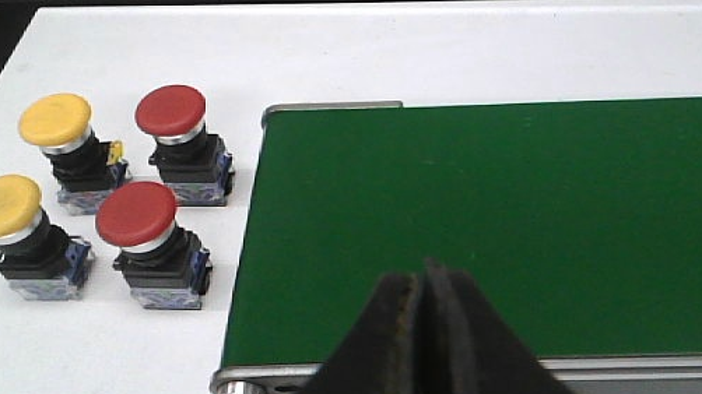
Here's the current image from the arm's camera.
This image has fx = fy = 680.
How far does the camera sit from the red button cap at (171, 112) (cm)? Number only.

37.8

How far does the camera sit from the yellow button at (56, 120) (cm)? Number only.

37.6

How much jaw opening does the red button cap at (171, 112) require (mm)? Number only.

37

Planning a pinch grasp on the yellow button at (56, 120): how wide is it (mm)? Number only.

37

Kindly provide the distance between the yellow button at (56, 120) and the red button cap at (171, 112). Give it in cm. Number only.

6.1

